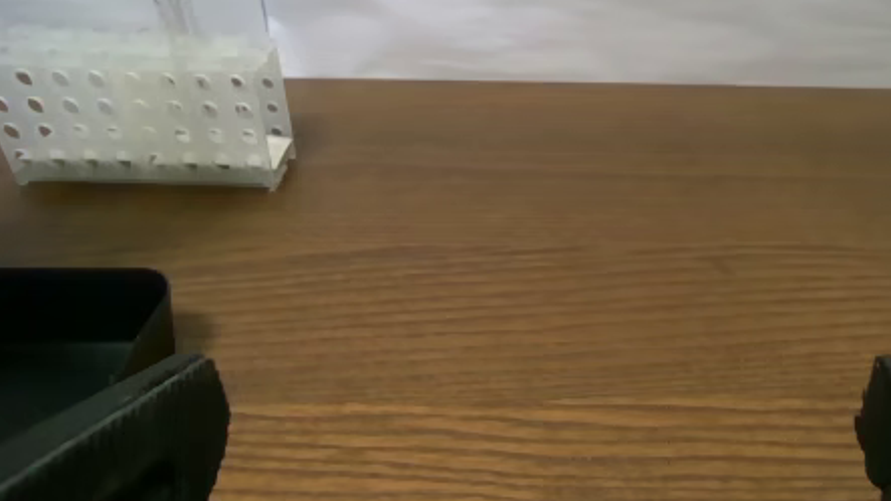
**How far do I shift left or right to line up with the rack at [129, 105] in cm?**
Left: 27.4 centimeters.

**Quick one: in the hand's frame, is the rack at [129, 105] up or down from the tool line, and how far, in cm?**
Down: 7.9 centimeters.

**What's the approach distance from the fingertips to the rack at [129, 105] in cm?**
32.4 centimeters.

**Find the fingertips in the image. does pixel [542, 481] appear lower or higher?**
Lower.

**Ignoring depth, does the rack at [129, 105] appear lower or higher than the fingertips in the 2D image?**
Higher.

